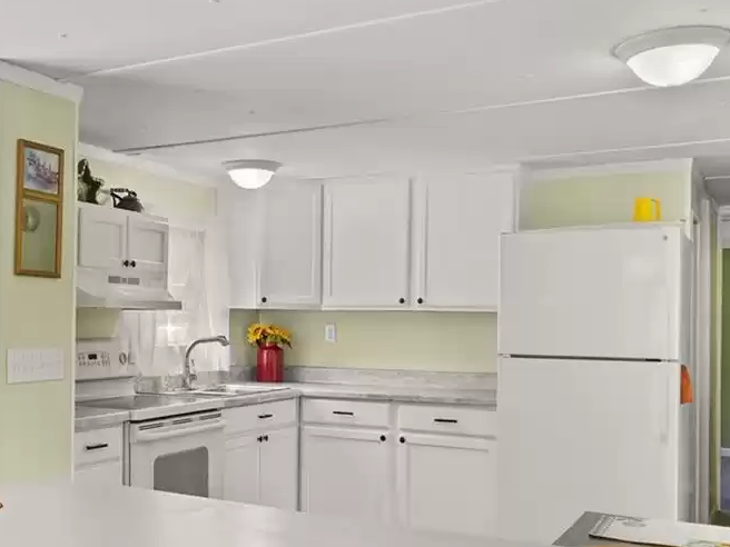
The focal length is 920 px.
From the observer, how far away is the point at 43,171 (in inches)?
130

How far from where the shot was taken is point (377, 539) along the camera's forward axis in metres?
1.47

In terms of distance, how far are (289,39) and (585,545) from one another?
170cm

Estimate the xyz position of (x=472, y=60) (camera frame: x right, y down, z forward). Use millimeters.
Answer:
(337, -703, 3297)

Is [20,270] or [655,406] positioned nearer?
[20,270]

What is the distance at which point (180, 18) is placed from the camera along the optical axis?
2709mm

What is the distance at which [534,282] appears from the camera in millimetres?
4849

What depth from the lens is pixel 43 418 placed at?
326 centimetres

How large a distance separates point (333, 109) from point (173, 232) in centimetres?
182

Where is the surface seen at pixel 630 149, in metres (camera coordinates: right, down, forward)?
(1.28, -0.60, 5.00)

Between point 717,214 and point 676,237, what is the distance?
8.60 feet

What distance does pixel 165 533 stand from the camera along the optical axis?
1454mm

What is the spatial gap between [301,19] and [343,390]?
325 cm

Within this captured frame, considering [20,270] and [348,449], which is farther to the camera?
[348,449]

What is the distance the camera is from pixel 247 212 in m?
5.98

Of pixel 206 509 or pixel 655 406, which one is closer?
pixel 206 509

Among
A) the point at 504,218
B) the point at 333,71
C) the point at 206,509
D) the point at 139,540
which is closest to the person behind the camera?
the point at 139,540

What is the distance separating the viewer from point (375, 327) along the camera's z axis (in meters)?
6.13

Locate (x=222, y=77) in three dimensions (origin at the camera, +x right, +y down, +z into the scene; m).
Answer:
(-0.53, -0.70, 3.37)

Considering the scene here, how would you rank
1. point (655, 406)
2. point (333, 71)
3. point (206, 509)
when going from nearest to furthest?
point (206, 509), point (333, 71), point (655, 406)

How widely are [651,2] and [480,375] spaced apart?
3.36m

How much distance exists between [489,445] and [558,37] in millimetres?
2694

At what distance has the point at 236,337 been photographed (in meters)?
6.11
